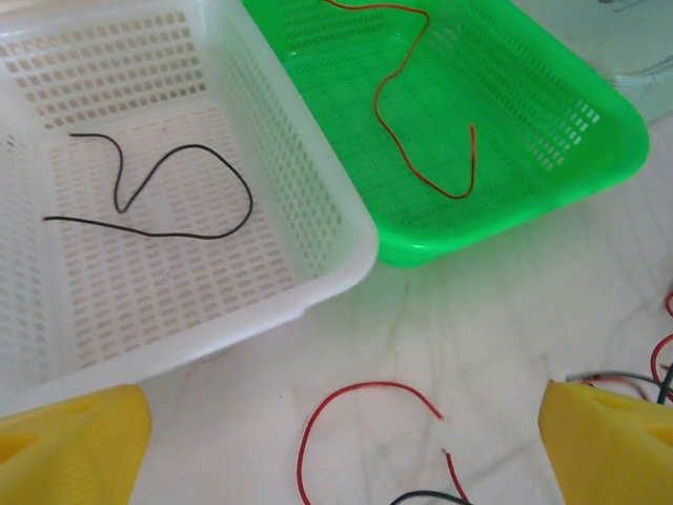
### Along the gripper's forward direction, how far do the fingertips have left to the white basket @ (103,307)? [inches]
8.0 in

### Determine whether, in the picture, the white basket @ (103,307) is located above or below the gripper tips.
Above

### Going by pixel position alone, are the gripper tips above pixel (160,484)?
Yes

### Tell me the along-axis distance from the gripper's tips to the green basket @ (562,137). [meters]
0.327 m

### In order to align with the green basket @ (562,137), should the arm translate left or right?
Right

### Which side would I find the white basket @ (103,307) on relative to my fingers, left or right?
Left

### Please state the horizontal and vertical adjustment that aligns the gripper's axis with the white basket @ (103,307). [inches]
Left: 7.4 in and down: 4.3 in

